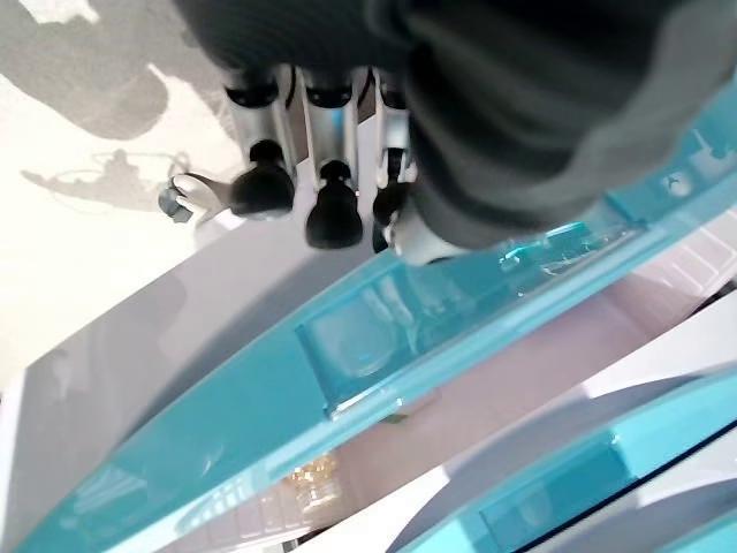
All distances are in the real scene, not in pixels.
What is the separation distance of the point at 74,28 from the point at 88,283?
1.477 feet

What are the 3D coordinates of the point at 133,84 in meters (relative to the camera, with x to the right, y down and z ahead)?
(-0.354, -0.339, 0.544)

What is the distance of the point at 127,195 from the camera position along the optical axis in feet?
2.113

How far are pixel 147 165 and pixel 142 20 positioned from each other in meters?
0.210

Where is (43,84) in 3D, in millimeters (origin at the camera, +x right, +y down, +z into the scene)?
(-459, -316, 505)

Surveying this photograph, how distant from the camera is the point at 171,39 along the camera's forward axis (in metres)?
0.526

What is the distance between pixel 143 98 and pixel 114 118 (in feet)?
0.184

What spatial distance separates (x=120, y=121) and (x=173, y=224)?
0.622 feet

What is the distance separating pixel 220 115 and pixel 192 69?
0.236ft

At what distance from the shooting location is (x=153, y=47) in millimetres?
525

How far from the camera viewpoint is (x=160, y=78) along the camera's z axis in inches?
21.69

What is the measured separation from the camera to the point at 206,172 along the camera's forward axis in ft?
2.169

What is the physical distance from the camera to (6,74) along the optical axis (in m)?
0.483

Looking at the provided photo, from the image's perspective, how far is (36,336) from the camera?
0.766m

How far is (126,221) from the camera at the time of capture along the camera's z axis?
0.673m

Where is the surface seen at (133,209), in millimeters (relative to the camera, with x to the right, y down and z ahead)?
(-430, -180, 662)

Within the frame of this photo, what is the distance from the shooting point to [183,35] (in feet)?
1.738

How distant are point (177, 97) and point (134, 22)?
0.100 metres
